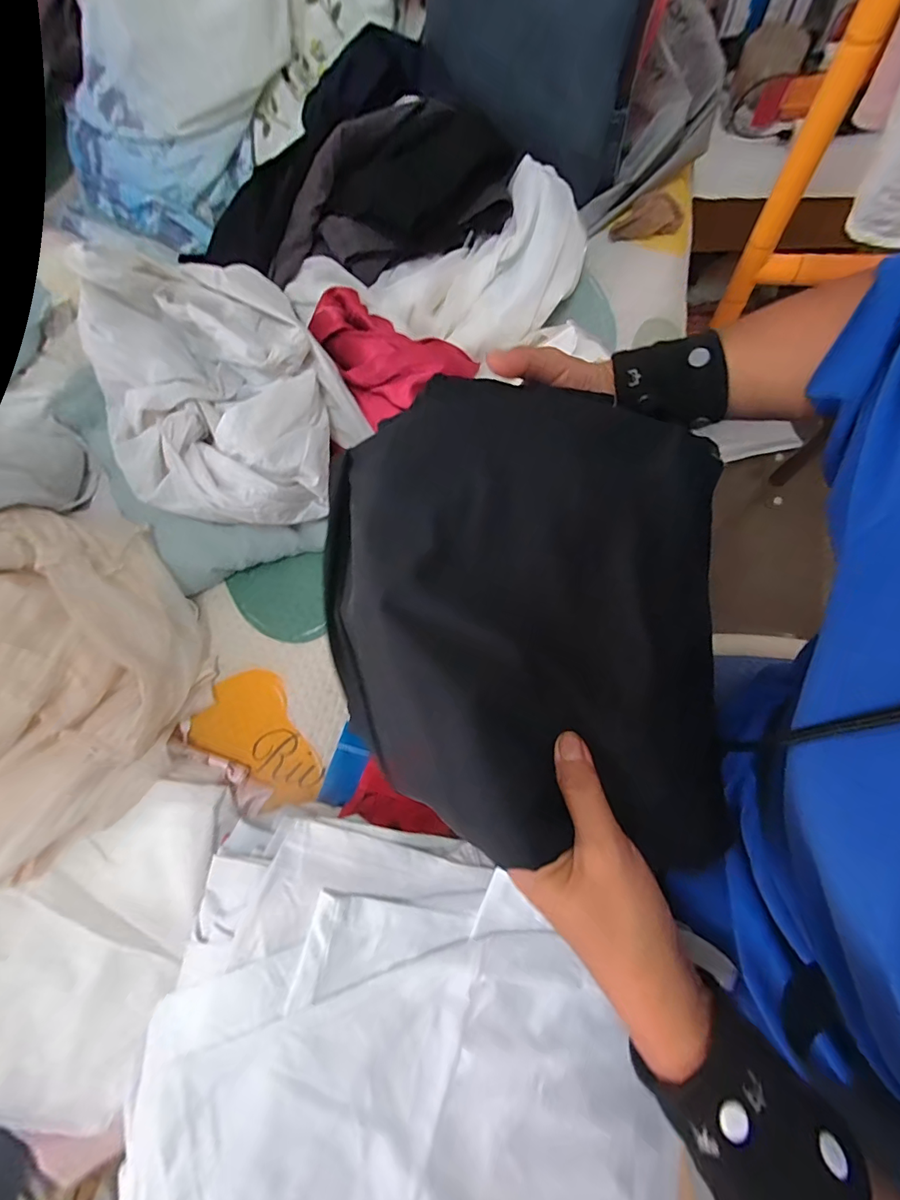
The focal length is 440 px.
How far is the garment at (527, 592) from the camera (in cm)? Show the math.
Edges: (533, 385), (533, 871)
Real size ≈ 27.8 cm
Size in the image = 871 - 385 = 486 px
Distance from the camera = focal length * real size / size in the image = 440 * 27.8 / 486 = 25.2 cm
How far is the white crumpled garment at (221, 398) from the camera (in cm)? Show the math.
Edges: (106, 425), (370, 427)
Real size ≈ 25.2 cm
Size in the image = sqrt((370 - 106)^2 + (427 - 425)^2) = 264 px
Distance from the camera = focal length * real size / size in the image = 440 * 25.2 / 264 = 42.0 cm
